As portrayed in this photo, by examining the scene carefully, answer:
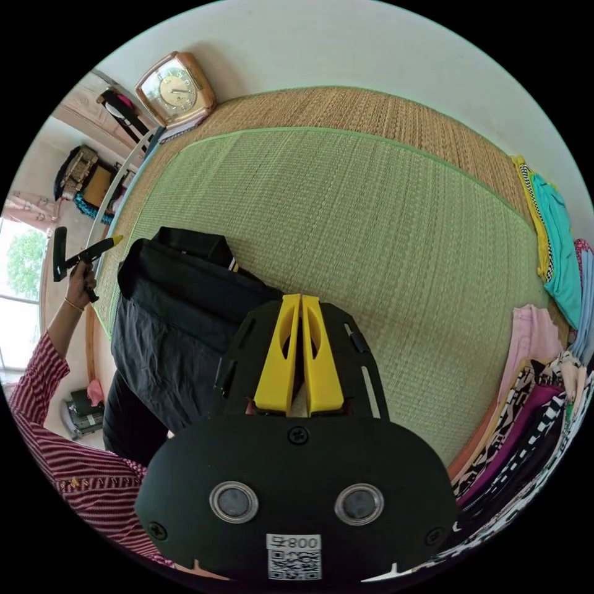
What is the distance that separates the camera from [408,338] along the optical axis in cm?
28.4

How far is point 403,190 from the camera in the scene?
298mm

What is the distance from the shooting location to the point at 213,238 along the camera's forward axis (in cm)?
38.1

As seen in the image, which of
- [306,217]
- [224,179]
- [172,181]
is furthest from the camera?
[172,181]

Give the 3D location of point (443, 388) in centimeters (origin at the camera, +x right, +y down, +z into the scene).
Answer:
(28.8, 17.1, 25.3)

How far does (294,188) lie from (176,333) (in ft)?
1.54

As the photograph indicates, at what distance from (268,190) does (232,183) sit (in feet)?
0.45

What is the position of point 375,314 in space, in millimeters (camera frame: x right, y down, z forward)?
(140, 21, 302)

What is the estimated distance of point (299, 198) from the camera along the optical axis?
1.155 ft

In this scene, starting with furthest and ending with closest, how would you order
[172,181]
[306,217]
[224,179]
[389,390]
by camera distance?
[172,181] → [224,179] → [306,217] → [389,390]

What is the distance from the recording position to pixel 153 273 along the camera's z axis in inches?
16.86

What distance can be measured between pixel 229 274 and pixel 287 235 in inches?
5.85

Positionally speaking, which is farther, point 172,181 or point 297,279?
point 172,181

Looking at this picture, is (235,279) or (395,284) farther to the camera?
(235,279)

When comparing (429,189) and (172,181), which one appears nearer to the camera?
(429,189)

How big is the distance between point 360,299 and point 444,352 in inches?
8.06

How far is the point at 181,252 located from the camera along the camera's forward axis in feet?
1.35

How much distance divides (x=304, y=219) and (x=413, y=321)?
0.30 metres

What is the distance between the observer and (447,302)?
267 mm

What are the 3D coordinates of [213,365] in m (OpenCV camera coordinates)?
(-0.197, 0.143, 0.353)

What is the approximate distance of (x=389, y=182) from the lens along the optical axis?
305 mm

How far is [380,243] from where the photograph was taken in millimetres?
308

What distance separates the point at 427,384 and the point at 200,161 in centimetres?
93.7
